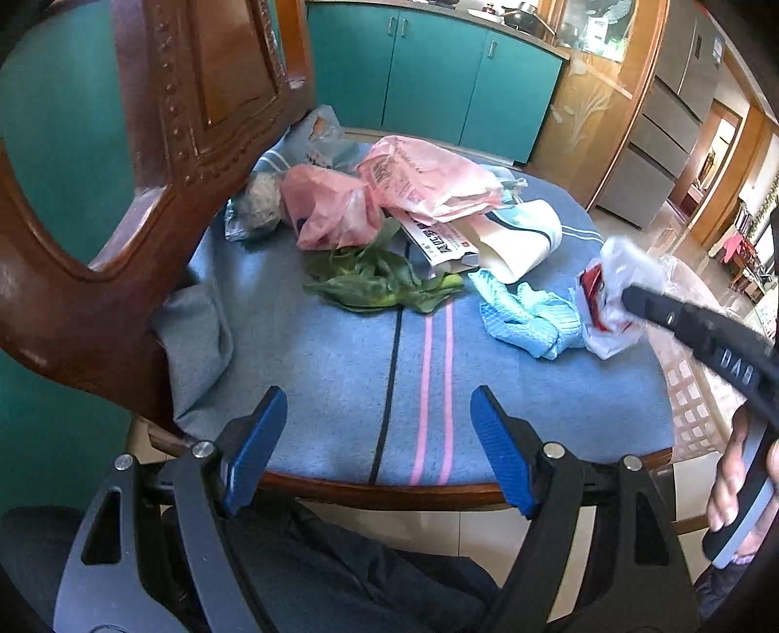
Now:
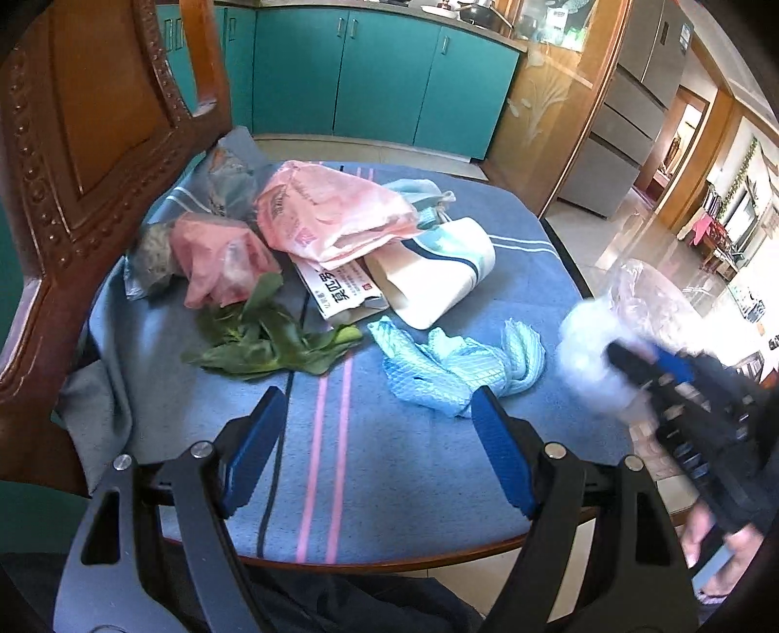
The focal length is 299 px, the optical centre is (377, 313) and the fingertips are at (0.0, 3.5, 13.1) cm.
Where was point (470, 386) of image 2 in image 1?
[556, 328]
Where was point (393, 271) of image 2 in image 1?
[485, 235]
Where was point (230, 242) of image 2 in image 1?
[353, 190]
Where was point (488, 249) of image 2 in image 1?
[557, 227]
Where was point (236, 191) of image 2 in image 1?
[344, 154]
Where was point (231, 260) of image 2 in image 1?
[352, 206]
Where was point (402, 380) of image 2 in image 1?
[498, 322]
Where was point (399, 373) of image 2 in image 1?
[496, 316]
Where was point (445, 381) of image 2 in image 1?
[535, 324]
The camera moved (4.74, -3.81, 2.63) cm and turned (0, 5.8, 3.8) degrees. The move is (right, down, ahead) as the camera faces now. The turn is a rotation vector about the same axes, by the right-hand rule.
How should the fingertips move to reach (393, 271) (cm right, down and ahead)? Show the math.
Match in image 1: (485, 235)
Lens distortion: too large to triangulate
Depth ≈ 20.4 cm
Right of the camera = (x - centre x) × depth / focal length = (393 - 377) × 20.4 / 299 = 1.1 cm
Down from the camera = (y - centre y) × depth / focal length = (271 - 313) × 20.4 / 299 = -2.9 cm
Offset = (right, down, depth) - fingertips = (1.1, -2.9, 20.4) - (0.0, 3.5, 13.1) = (1.1, -6.4, 7.3) cm
Between the fingers? no
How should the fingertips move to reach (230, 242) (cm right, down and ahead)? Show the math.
Match in image 1: (353, 190)
Lens distortion: too large to triangulate
Depth ≈ 15.9 cm
Right of the camera ≈ -8.7 cm
Down from the camera ≈ -4.2 cm
Offset = (right, down, depth) - fingertips = (-8.7, -4.2, 15.9) - (0.0, 3.5, 13.1) = (-8.7, -7.7, 2.8) cm
Between the fingers? no
